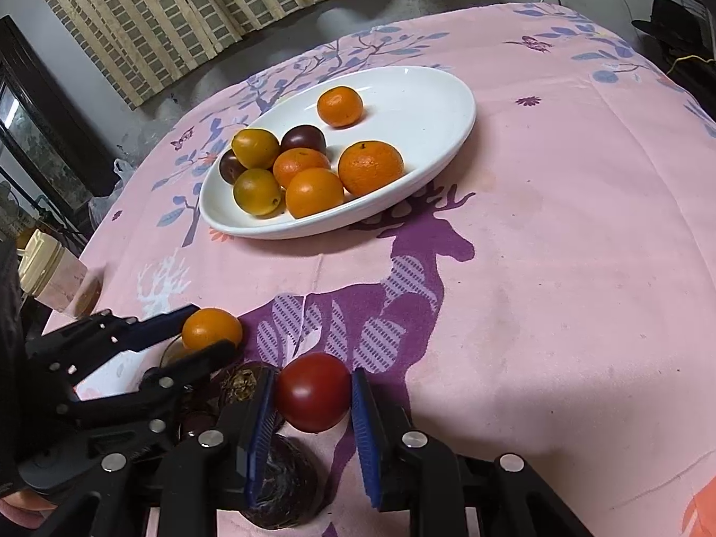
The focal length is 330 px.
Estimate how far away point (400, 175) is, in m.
0.192
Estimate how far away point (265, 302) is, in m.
0.214
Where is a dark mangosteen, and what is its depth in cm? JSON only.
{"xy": [284, 486], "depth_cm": 12.2}
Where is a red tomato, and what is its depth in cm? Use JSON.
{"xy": [314, 398], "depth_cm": 10.9}
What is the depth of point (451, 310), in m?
0.152
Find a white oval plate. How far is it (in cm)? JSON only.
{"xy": [439, 94], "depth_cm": 23.6}
